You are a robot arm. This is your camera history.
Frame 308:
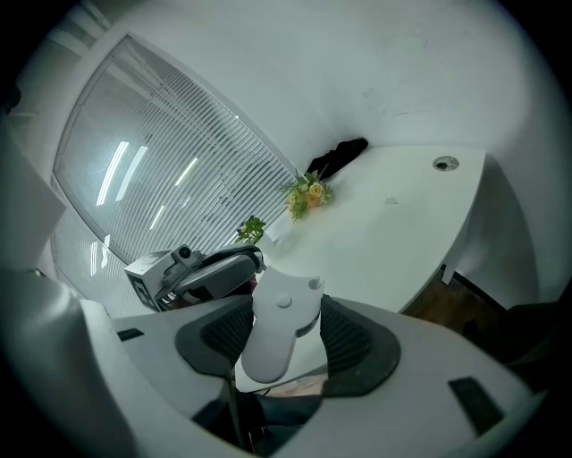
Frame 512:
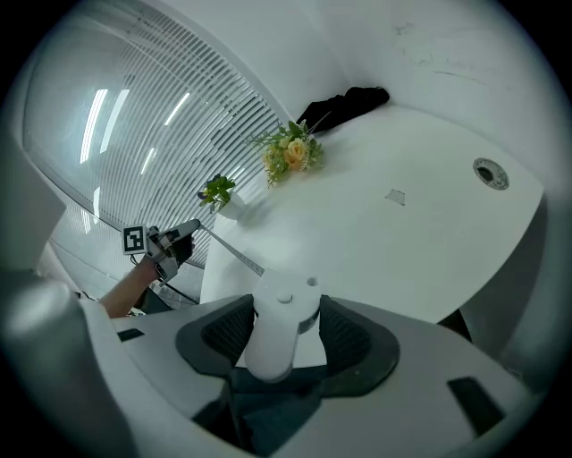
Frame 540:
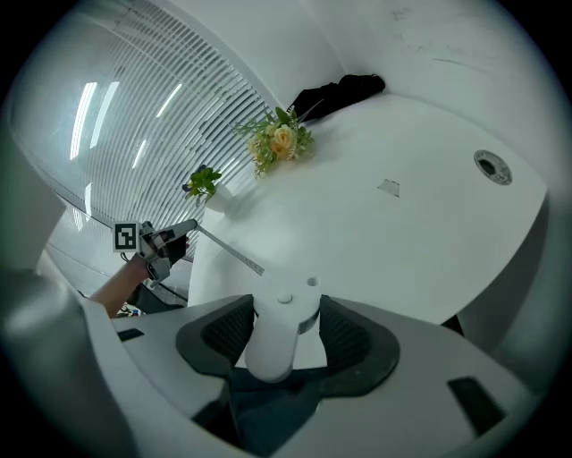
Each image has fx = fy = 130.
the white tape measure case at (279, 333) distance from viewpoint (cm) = 7.7
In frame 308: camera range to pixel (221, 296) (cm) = 12.8
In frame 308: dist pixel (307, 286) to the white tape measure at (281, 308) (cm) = 2.5
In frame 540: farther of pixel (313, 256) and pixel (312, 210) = pixel (312, 210)
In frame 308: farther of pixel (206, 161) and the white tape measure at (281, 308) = pixel (206, 161)
